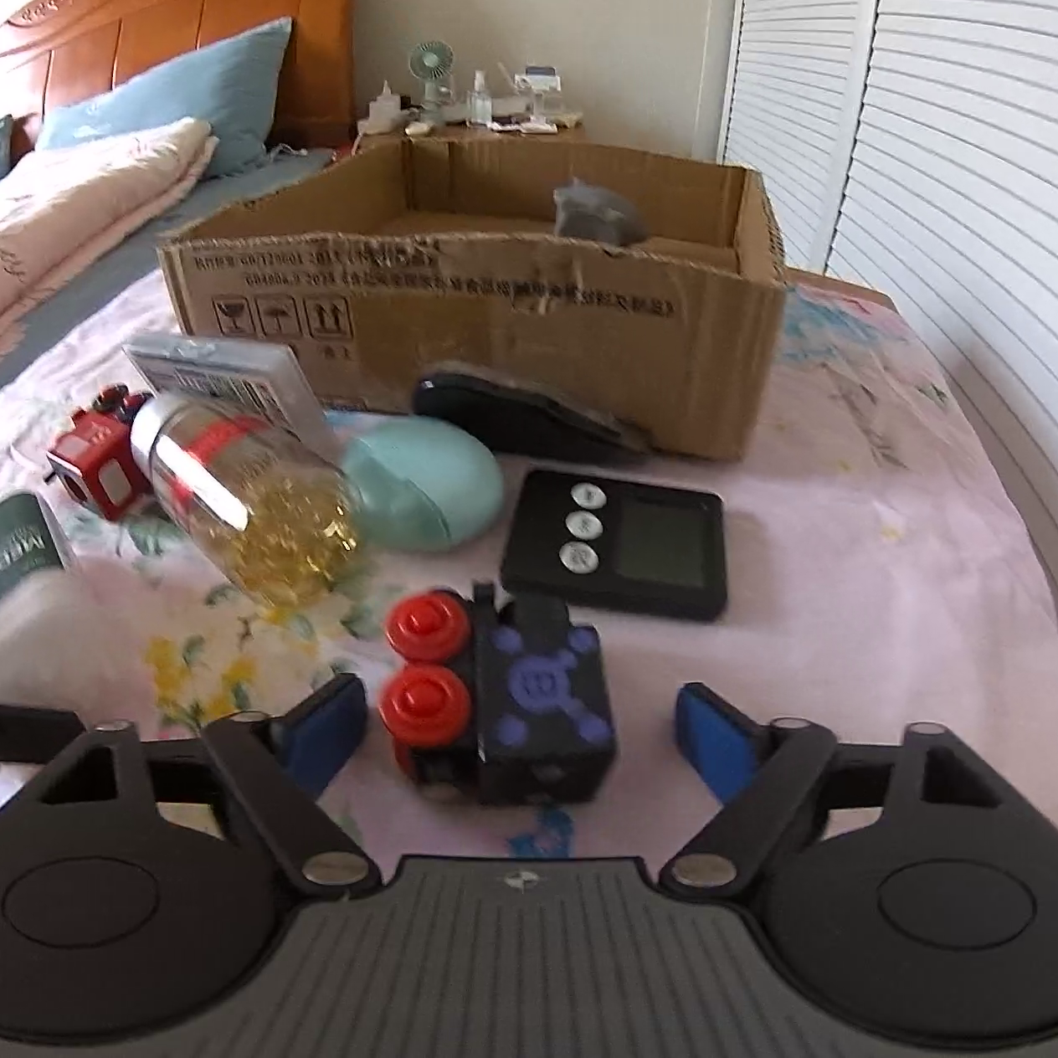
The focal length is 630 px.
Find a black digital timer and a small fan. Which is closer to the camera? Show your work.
Black digital timer: at (600, 541), depth ≈ 19.0 cm
Small fan: at (433, 59), depth ≈ 99.0 cm
Depths: 19.0 < 99.0
Closer to the camera: black digital timer
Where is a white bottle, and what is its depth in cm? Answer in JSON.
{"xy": [480, 104], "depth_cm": 105.9}
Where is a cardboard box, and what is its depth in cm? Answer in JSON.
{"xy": [414, 254], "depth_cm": 19.4}
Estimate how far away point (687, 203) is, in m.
0.362
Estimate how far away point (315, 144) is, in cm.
107.7
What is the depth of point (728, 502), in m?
0.214
